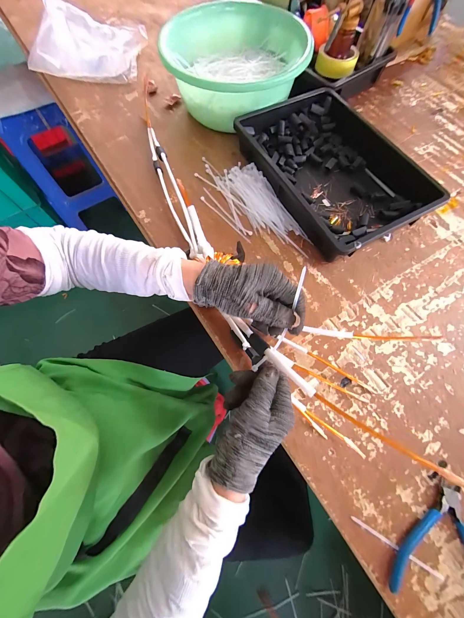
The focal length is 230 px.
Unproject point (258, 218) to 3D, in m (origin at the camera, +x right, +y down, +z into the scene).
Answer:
(0.052, -0.178, 0.457)

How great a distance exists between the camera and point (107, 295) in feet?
4.003

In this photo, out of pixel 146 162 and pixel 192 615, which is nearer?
pixel 192 615

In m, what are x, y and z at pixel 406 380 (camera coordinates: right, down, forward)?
(0.268, 0.109, 0.357)

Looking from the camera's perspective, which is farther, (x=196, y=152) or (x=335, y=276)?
(x=196, y=152)

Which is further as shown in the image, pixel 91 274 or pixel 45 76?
pixel 45 76

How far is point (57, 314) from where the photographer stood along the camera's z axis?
113.2 centimetres

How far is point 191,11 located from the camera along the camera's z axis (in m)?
0.522

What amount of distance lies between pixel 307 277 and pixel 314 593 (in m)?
1.100

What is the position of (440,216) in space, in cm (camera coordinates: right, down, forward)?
(41.7, -18.6, 46.7)

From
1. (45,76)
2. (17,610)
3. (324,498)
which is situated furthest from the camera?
(45,76)

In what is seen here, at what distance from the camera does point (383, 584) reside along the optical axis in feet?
0.892

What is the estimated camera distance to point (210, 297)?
0.253m

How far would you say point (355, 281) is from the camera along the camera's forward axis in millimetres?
417

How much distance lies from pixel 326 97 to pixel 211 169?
0.295 m

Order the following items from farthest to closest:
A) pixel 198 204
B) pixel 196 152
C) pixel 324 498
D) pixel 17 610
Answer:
pixel 196 152, pixel 198 204, pixel 324 498, pixel 17 610

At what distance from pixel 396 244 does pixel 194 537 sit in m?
0.534

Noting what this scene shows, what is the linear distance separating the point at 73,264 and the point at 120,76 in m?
0.621

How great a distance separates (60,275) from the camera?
29.3cm

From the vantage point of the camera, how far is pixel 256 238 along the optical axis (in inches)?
17.70

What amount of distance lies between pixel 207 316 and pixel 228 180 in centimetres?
30.2

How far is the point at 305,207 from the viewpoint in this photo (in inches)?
15.73

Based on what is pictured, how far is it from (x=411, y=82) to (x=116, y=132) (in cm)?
77.5
